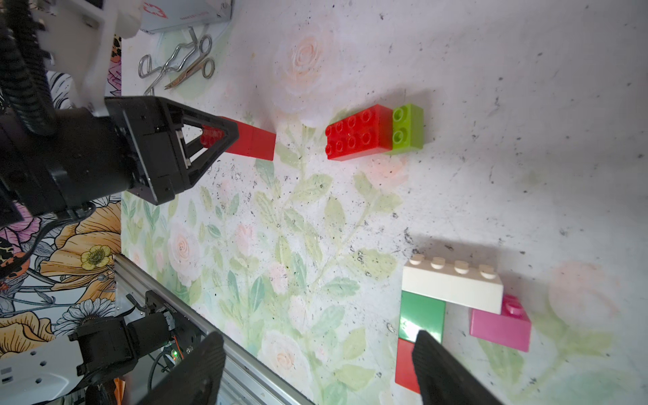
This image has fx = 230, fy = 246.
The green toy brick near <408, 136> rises 1.2 in from the work surface.
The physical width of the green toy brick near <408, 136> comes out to 1.0 in.
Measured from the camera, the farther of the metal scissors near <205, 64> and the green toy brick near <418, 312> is the metal scissors.
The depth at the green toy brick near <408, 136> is 7.0 in.
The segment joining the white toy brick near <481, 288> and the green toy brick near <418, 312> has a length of 1.9 in.
